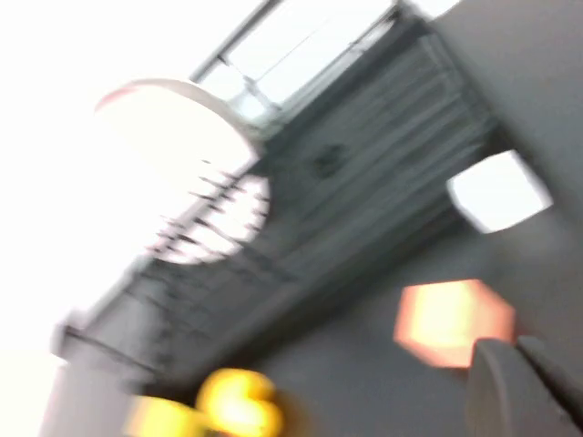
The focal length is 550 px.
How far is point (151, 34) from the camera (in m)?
0.575
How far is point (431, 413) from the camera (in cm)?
32.1
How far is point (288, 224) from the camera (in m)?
0.515
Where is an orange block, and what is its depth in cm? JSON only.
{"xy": [451, 319], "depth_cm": 30.4}
